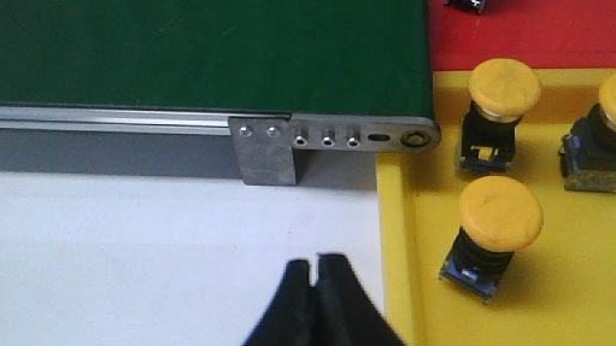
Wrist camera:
**Question:** Do you know how wide the yellow cap at pixel (502, 215) is?
(1) 36 millimetres
(2) 77 millimetres
(3) 163 millimetres
(4) 346 millimetres
**Answer:** (1)

